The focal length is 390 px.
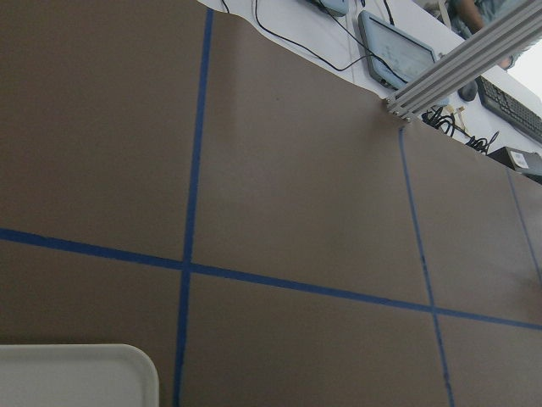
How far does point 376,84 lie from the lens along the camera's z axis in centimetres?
97.8

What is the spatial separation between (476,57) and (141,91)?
1.699 feet

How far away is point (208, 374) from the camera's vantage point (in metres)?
0.385

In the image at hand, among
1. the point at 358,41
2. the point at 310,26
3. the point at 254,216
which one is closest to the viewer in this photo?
the point at 254,216

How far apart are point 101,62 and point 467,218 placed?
69.1 cm

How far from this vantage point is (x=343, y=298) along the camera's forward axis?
51.8 centimetres

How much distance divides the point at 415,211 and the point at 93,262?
20.60 inches

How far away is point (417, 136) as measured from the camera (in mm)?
780

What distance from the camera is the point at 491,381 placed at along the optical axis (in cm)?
61.7

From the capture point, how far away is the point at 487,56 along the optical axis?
2.053ft

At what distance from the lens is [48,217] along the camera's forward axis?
35.9 cm

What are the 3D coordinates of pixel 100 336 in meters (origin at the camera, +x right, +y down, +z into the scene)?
(-0.150, 0.115, 0.346)

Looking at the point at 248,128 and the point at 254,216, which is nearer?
the point at 254,216

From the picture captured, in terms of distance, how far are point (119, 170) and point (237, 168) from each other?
146 millimetres

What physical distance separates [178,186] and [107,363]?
194mm

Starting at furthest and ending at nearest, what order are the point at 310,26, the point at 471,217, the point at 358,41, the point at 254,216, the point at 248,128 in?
the point at 358,41, the point at 310,26, the point at 471,217, the point at 248,128, the point at 254,216

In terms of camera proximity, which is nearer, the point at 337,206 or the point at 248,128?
the point at 248,128

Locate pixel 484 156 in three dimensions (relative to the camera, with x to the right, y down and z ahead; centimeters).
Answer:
(50.0, -11.5, 92.2)

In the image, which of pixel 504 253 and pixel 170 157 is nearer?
pixel 170 157

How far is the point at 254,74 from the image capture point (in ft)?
1.917

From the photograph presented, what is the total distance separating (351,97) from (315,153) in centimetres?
17.7

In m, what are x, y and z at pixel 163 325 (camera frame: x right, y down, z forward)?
(-0.104, 0.115, 0.379)

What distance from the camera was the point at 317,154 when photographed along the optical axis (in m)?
0.596
